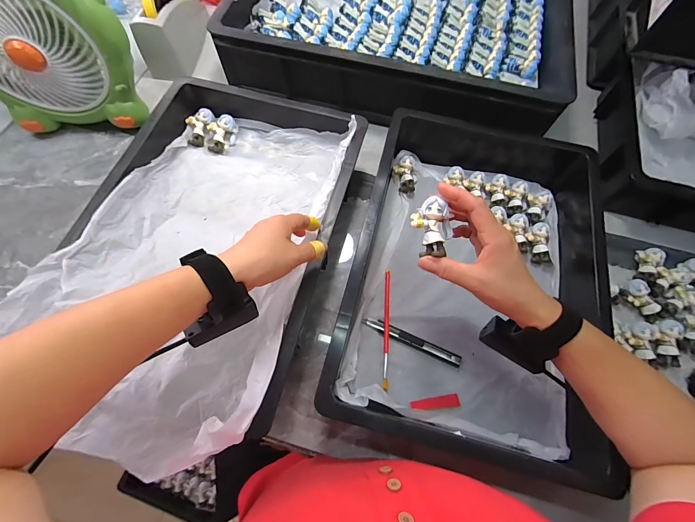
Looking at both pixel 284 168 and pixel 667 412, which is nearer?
pixel 667 412

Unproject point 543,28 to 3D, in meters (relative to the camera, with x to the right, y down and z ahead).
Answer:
(0.361, -0.427, 0.580)

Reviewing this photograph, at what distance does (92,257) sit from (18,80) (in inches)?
14.42

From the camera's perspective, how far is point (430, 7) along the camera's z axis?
1.967ft

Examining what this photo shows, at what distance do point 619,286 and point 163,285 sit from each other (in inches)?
21.68

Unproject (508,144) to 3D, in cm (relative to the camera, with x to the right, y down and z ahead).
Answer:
(28.3, -20.6, 55.5)

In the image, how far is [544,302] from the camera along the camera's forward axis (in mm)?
294

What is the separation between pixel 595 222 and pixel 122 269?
595 millimetres

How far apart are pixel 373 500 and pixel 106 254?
0.390 m

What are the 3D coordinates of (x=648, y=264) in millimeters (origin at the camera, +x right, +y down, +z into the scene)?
(417, 4, 436)

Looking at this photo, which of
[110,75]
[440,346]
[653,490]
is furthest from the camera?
[110,75]

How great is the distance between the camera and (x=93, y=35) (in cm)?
43.4

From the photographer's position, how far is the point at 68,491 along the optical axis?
85.1 cm

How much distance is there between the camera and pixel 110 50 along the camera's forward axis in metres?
0.456

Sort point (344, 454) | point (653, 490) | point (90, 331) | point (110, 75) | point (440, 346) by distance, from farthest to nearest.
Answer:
1. point (110, 75)
2. point (440, 346)
3. point (344, 454)
4. point (653, 490)
5. point (90, 331)

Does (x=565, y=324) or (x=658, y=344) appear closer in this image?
(x=565, y=324)

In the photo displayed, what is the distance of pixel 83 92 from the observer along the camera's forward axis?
533mm

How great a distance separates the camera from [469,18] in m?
0.586

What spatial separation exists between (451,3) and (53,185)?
78.4 centimetres

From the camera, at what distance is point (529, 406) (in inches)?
15.36

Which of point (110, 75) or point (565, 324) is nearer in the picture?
point (565, 324)

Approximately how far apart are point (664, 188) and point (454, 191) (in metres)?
0.337

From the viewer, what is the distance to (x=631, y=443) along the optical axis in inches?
10.76
